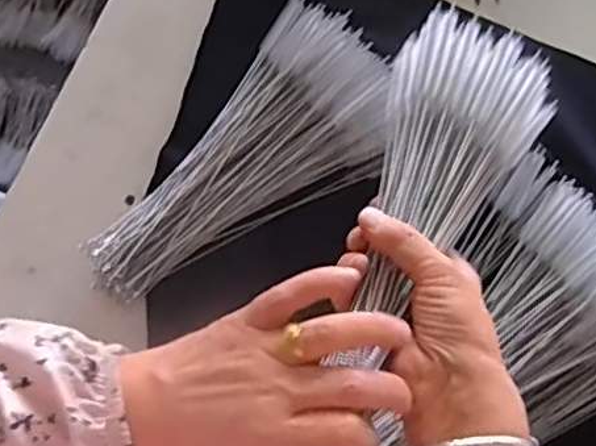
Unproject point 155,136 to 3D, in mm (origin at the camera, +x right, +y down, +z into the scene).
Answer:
(-133, -81, 700)

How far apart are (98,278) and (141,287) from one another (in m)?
0.038

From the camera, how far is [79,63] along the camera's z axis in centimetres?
71.2

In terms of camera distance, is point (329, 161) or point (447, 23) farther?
point (329, 161)

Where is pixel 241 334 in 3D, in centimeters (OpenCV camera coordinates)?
(-2.8, 5.5, 36.8)

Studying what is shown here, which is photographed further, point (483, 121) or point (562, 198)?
point (562, 198)

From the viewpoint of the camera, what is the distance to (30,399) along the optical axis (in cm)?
35.1

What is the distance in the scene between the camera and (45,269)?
2.232ft

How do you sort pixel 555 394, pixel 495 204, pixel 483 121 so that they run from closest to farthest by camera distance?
pixel 483 121 < pixel 555 394 < pixel 495 204

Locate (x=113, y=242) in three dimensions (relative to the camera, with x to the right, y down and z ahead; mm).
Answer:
(-159, 17, 651)

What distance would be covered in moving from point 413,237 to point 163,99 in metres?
0.374

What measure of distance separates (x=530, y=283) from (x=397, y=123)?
26.0cm

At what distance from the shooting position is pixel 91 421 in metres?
0.344

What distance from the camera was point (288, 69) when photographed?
683mm

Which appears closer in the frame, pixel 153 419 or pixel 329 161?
pixel 153 419

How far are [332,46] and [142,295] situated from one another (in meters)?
0.282

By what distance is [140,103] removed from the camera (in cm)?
70.3

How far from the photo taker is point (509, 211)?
68.2 cm

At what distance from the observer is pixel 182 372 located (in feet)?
1.196

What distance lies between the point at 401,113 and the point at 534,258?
0.256 metres

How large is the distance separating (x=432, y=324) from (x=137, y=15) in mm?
468

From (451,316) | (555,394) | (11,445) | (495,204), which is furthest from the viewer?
(495,204)

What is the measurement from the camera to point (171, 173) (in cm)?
67.0
